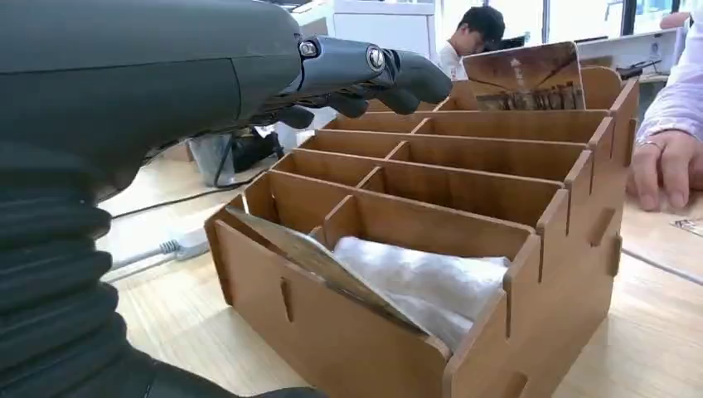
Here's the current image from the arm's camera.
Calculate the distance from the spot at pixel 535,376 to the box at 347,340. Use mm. About 77 mm, straight-line.
